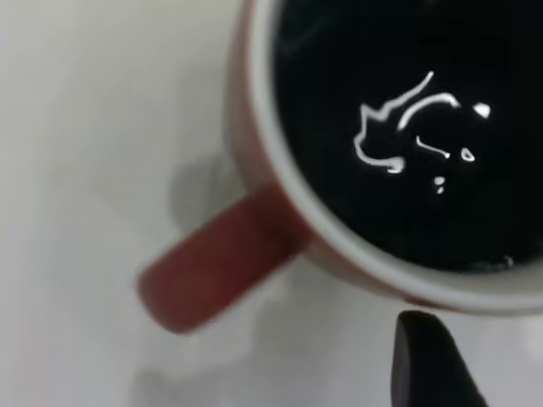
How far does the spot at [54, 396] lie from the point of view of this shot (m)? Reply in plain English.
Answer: The spot at [54, 396] sits about 0.194 meters away.
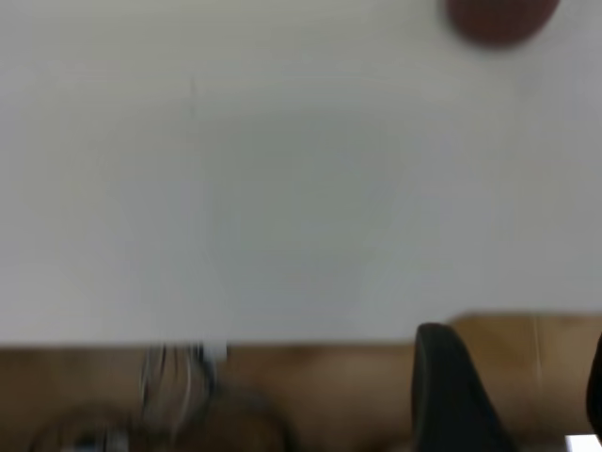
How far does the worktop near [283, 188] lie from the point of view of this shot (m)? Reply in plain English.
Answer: The worktop near [283, 188] sits about 0.491 meters away.
